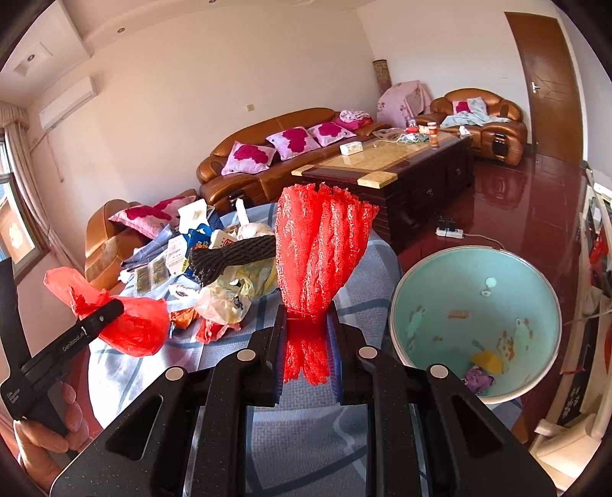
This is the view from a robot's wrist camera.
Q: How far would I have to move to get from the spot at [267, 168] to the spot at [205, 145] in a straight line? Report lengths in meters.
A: 0.98 m.
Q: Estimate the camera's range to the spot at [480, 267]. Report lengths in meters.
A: 0.27 m.
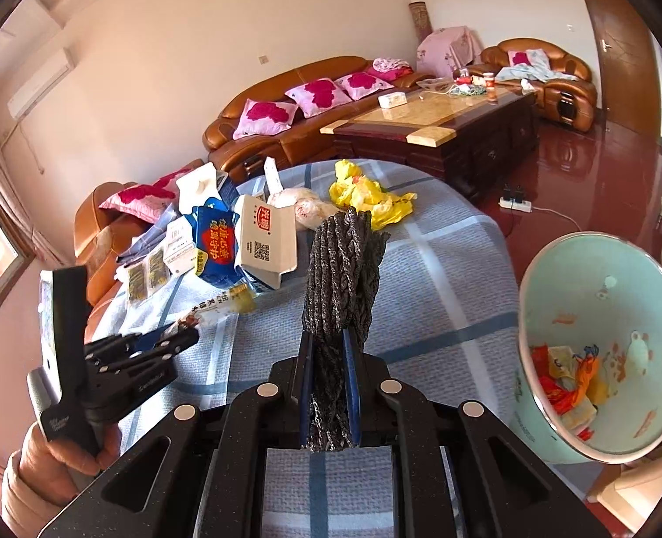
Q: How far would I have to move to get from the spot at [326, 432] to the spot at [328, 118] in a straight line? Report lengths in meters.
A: 2.16 m.
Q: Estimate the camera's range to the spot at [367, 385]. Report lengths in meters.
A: 0.08 m.
